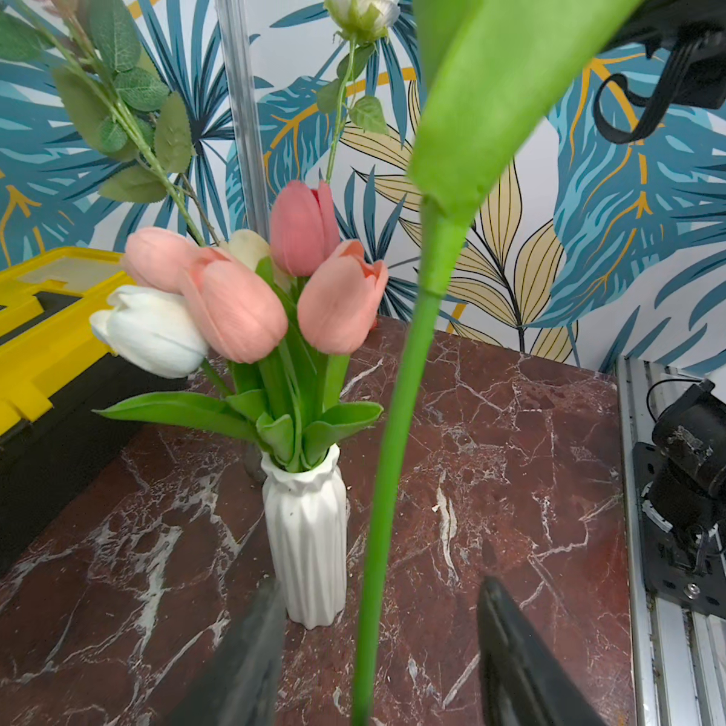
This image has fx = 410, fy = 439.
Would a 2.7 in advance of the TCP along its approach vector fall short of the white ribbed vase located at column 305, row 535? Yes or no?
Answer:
yes
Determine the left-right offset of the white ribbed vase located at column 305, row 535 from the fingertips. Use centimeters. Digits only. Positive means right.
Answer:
-5.0
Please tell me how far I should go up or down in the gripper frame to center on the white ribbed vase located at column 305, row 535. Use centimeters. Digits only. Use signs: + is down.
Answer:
14.0
